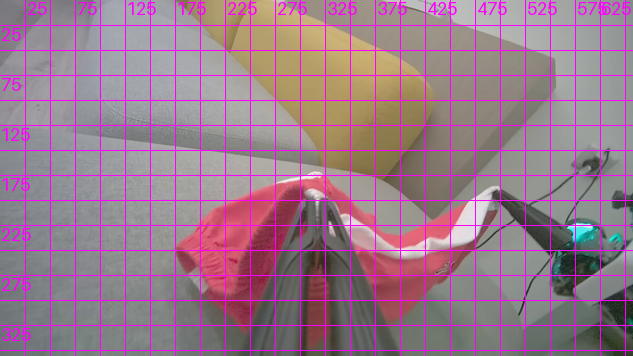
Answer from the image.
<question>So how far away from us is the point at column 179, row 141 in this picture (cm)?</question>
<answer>47.6 centimeters</answer>
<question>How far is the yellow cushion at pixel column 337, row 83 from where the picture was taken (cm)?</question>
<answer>78.8 centimeters</answer>
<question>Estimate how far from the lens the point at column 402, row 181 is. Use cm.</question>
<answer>93.7 centimeters</answer>
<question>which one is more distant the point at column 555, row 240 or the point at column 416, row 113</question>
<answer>the point at column 416, row 113</answer>
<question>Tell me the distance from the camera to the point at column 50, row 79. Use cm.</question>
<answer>90.4 centimeters</answer>
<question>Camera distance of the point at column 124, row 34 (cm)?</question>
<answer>66.7 centimeters</answer>
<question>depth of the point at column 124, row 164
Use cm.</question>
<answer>26.4 centimeters</answer>
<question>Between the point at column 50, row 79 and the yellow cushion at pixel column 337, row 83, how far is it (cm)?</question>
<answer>114.8 centimeters</answer>
